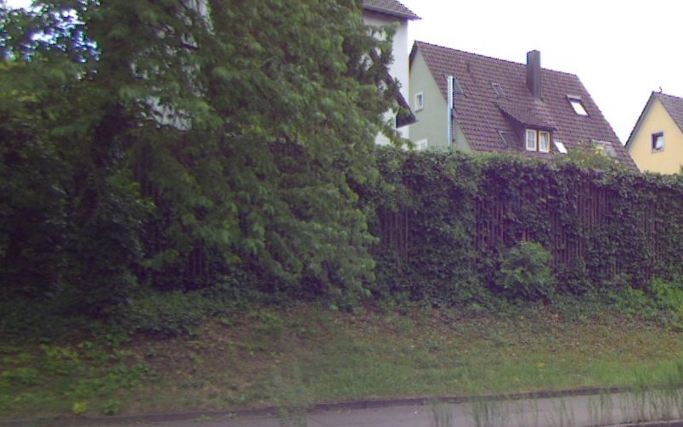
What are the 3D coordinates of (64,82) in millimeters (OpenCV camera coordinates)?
(-2870, -1312, 9755)

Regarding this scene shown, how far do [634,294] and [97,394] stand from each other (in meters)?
11.6

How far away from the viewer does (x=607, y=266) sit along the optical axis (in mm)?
17841

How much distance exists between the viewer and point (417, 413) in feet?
32.3

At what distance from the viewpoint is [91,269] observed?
1235 centimetres

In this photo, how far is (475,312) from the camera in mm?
15114

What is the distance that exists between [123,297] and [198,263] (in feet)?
7.28

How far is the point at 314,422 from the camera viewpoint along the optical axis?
928cm

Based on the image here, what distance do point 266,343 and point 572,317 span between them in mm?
6254

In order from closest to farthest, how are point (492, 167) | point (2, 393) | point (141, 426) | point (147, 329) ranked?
point (141, 426), point (2, 393), point (147, 329), point (492, 167)

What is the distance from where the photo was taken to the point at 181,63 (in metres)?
10.2

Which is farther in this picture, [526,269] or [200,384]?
[526,269]

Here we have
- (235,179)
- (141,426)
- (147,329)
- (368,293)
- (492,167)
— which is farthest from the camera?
(492,167)

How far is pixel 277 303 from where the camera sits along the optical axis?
14270mm

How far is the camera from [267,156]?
11369 mm

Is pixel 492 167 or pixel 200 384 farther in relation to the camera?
pixel 492 167

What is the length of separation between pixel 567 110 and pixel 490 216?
91.9 feet

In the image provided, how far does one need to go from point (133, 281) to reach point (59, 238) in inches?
54.4

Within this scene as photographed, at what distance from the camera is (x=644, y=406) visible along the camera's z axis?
995cm

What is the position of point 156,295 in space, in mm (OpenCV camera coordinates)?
(-2679, 1201, 13125)

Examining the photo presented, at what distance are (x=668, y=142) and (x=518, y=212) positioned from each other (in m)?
35.4

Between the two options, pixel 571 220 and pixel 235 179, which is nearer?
pixel 235 179

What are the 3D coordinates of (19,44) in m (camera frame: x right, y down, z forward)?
(-3.48, -1.77, 10.27)
